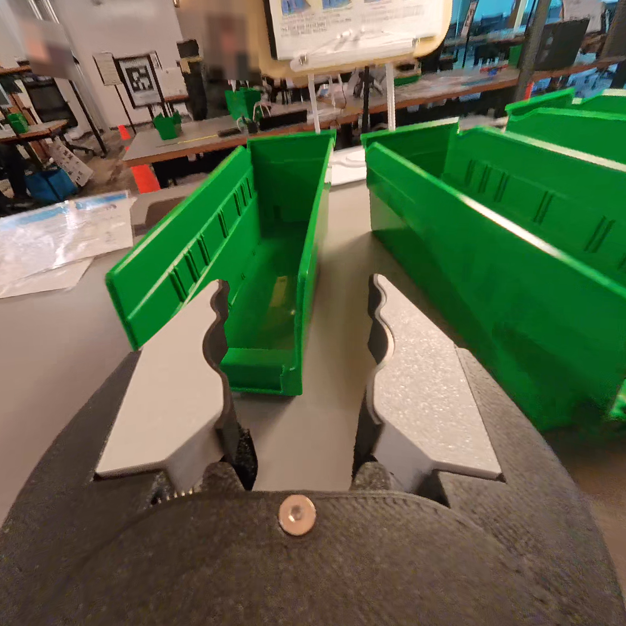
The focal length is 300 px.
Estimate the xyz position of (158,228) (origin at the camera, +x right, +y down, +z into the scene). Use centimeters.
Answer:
(-10.1, -5.5, 19.0)

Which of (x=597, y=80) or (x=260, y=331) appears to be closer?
(x=260, y=331)

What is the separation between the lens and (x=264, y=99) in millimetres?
1679

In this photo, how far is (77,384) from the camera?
228mm

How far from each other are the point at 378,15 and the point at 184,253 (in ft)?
1.754

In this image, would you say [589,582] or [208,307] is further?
[208,307]

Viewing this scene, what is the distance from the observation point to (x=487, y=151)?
286 mm

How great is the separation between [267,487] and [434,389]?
0.129 meters

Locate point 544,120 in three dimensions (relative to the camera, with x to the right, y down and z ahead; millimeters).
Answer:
(231, -194, 316)

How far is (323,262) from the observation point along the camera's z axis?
327mm

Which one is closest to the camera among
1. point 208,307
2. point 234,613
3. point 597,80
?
point 234,613

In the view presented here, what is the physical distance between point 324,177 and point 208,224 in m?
0.101

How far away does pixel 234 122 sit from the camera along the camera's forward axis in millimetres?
1800

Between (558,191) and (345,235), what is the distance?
0.196m

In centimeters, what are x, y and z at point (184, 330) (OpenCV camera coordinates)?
(-4.2, 0.6, 9.6)

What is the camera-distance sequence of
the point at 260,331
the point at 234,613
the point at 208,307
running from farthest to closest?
1. the point at 260,331
2. the point at 208,307
3. the point at 234,613

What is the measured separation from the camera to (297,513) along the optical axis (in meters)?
0.053

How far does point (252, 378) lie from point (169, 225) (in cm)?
11.8

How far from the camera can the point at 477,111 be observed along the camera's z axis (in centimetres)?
192.6

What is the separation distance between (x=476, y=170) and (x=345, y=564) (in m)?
0.347

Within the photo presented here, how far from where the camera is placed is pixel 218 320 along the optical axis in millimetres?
101

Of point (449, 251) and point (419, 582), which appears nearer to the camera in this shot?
point (419, 582)

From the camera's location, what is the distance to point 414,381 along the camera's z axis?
0.082 meters
